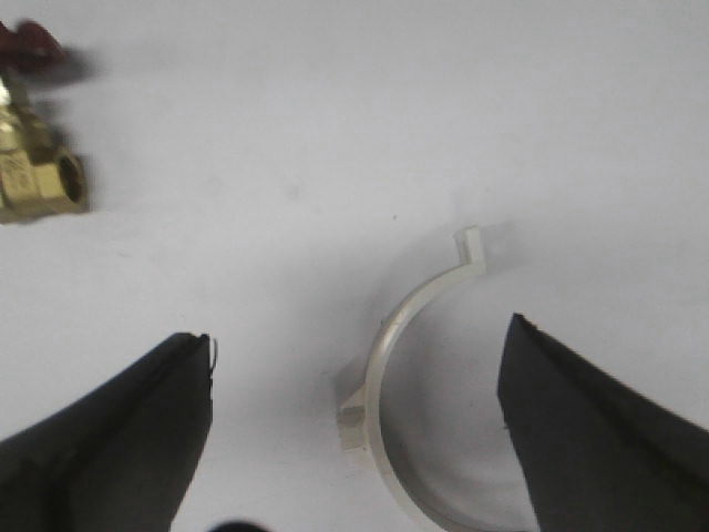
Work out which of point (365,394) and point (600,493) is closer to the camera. When point (365,394) and point (600,493) are compared by distance to the camera, the closer is point (600,493).
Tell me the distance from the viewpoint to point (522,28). Relative to the camera, point (522,28) sits at a depth of 0.256 m.
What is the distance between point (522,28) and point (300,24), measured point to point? The actual distance between point (522,28) and point (300,24) is close to 0.103 m.
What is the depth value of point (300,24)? The estimated depth of point (300,24) from the camera is 0.253 m.
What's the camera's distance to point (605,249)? In this image, the depth of point (605,249) is roughly 0.246 m.
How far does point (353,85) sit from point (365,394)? The direct distance between point (365,394) and point (353,85) works out to 0.137 m.
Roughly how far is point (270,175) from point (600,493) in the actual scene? Straight-line distance, point (270,175) to point (600,493): 0.195 m.
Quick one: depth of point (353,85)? From the viewpoint of this photo, point (353,85) is 0.251 m away.
